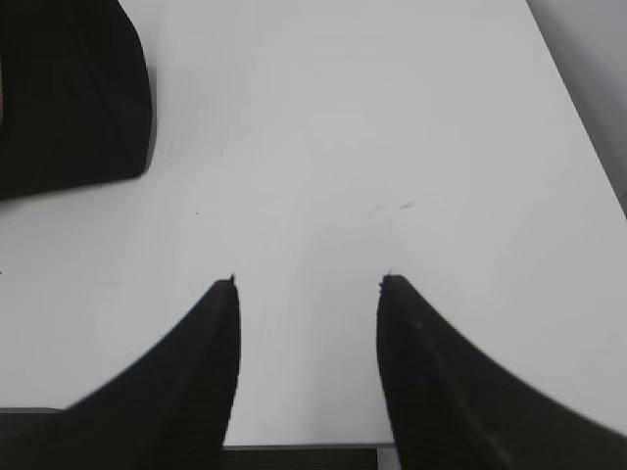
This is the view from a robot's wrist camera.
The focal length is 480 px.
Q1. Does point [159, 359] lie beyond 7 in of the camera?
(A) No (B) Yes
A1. A

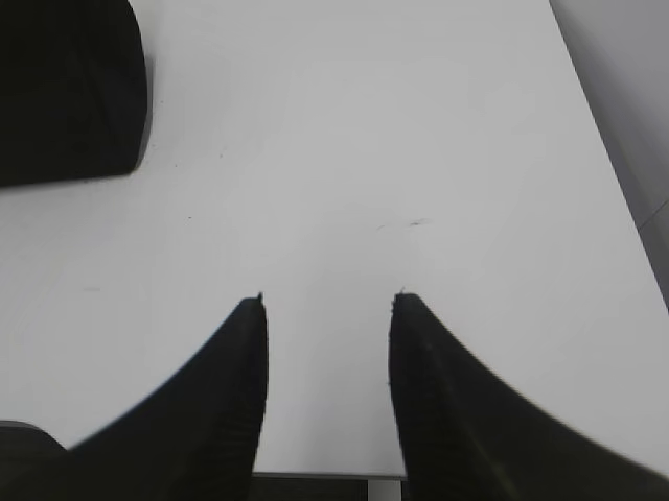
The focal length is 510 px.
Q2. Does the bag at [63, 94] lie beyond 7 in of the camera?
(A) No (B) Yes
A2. B

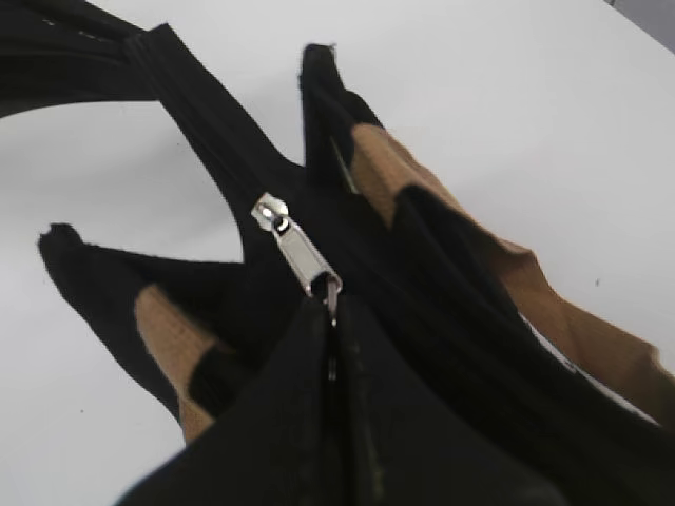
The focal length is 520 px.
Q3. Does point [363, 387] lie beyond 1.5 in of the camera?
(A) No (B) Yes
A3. B

